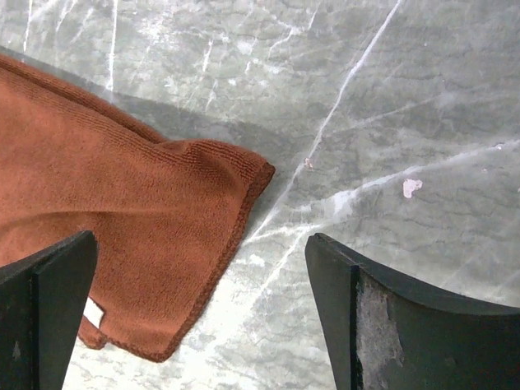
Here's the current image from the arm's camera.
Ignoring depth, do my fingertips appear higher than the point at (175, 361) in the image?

Yes.

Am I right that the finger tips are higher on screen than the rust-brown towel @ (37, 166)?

No.

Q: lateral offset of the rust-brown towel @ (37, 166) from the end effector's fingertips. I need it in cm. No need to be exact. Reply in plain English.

Close to 11cm to the left.

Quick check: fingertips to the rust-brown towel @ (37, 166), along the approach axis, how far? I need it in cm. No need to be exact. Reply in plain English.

Estimated 8cm.

